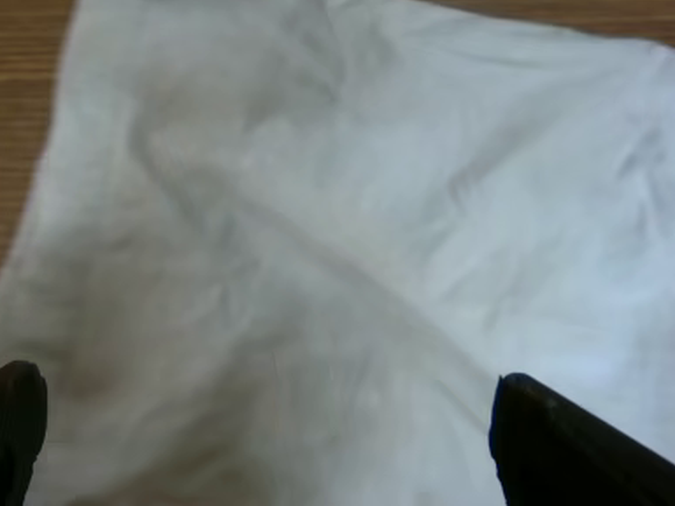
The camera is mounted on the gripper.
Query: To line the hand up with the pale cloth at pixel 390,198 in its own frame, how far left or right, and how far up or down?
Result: 5.0 centimetres to the right, 3.7 centimetres down
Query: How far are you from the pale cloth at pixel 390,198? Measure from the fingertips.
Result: roughly 15.9 centimetres
